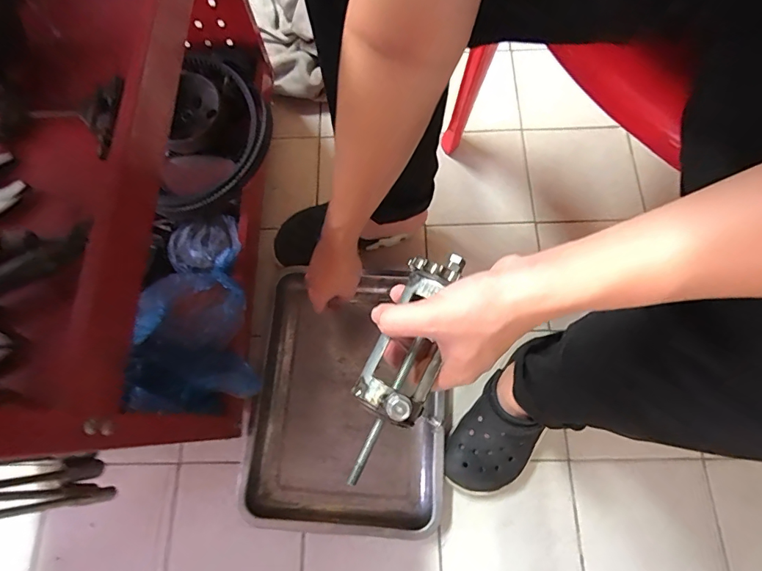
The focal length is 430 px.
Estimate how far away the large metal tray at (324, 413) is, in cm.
68.3
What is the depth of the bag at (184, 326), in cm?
61.5
